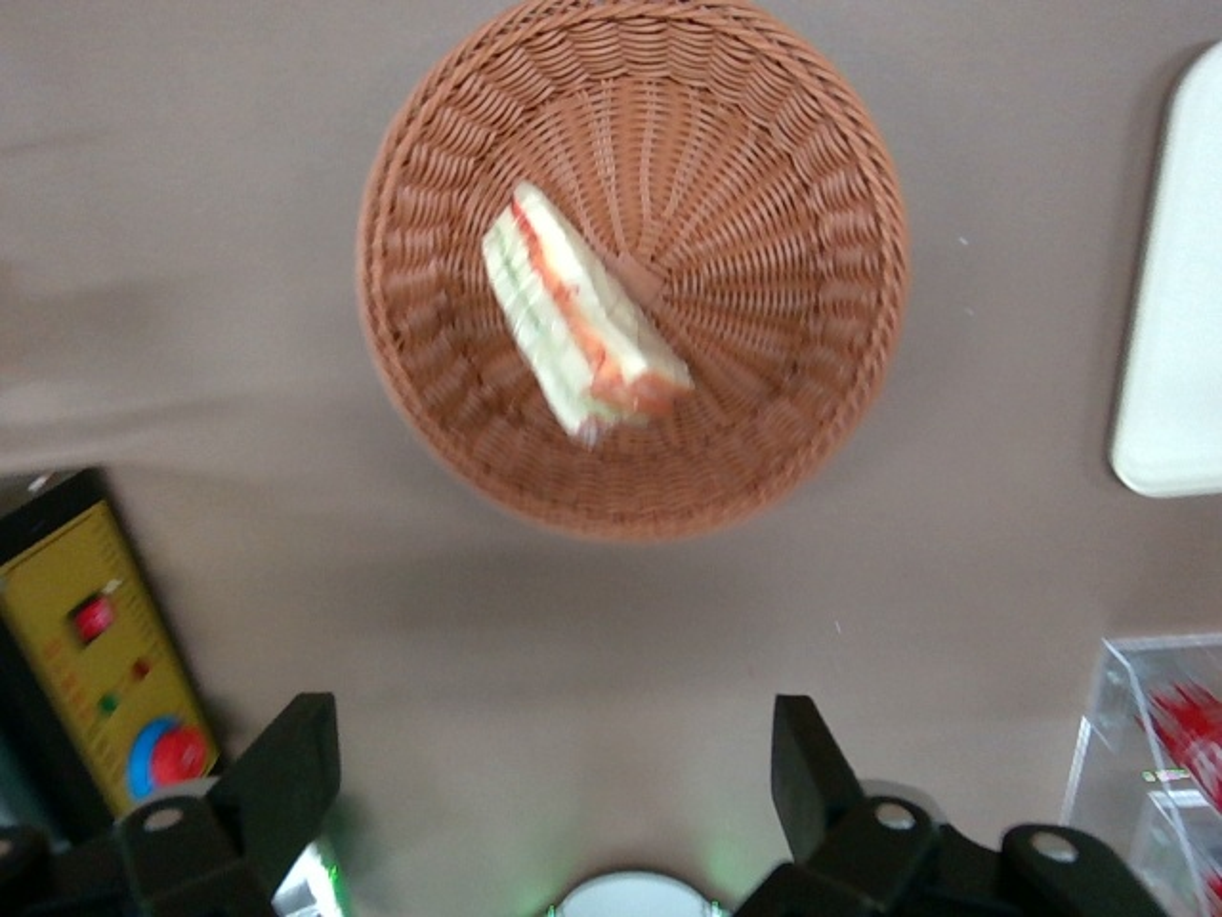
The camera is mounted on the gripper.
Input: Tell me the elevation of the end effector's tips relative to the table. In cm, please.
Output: I'd estimate 32.5 cm.
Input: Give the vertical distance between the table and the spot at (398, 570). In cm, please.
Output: It's 0.0 cm up.
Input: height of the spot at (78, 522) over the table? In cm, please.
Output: Its height is 4.1 cm.
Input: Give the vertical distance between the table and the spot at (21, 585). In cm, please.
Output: Its height is 9.9 cm.
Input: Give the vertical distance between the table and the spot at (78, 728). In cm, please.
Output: Its height is 10.9 cm.
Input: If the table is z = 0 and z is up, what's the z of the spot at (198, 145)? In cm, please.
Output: Its height is 0.0 cm.
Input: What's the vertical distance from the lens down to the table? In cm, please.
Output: It's 45.4 cm up.
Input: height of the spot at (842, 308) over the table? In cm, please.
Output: Its height is 3.1 cm.
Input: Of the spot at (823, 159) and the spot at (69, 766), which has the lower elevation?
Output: It's the spot at (823, 159).
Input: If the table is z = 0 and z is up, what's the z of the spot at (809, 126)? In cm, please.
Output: Its height is 3.7 cm.
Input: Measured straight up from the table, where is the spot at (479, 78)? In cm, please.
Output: Its height is 4.6 cm.
